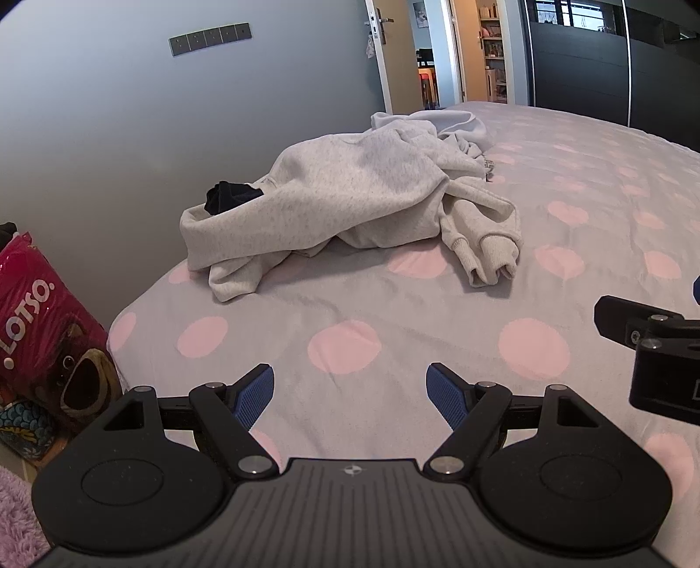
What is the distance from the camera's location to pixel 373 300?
353 mm

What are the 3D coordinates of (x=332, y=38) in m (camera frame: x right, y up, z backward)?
(-0.111, 1.397, -1.383)

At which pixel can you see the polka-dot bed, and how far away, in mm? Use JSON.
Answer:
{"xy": [438, 315], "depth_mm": 317}

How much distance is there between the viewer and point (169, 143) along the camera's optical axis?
1.057m

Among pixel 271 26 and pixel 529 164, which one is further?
pixel 271 26

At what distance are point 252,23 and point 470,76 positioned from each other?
2.836 metres

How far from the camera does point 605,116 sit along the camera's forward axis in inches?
57.59

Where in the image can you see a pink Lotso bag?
(42, 332)

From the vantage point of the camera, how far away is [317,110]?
153.1cm

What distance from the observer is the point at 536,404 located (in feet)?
0.282

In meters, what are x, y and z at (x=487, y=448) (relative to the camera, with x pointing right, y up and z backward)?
(0.033, -0.039, -0.069)

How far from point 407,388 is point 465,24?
13.005 feet

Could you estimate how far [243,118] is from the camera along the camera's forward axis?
1.259m

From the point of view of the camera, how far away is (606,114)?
4.766 ft

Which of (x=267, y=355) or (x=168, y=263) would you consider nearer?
(x=267, y=355)

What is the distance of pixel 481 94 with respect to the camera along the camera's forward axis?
10.350ft

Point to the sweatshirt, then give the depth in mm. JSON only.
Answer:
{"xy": [363, 197], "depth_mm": 357}

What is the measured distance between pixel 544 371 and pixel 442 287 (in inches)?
5.71

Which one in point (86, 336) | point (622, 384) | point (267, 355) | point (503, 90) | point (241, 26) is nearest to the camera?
point (622, 384)

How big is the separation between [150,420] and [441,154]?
0.472 meters
